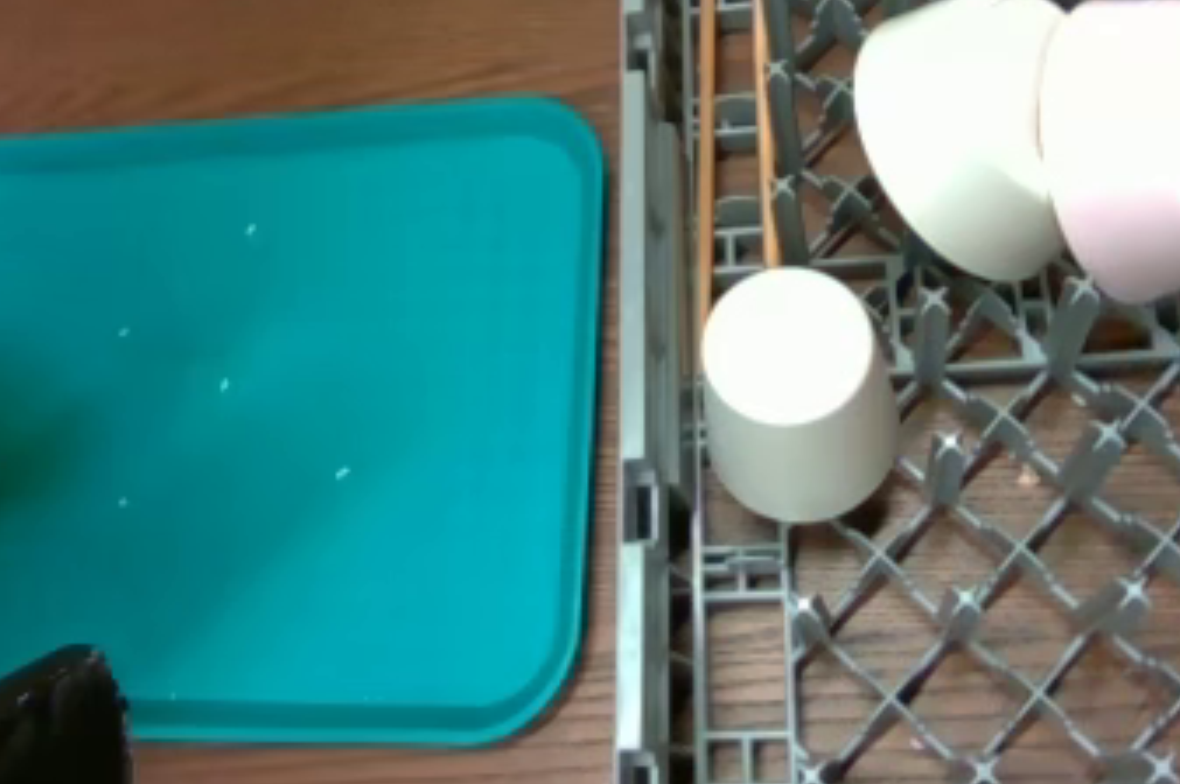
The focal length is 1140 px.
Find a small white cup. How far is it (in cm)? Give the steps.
Location: (800, 404)
Opposite edges: (704, 399), (889, 389)
Span in pixels = sqrt((889 - 704)^2 + (399 - 389)^2) = 185 px
Real span: about 6.2 cm
Depth = focal length * real span / span in pixels = 1140 * 6.2 / 185 = 38.2 cm
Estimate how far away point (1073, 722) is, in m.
0.417
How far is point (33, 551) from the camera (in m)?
0.534
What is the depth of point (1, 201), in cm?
62.2
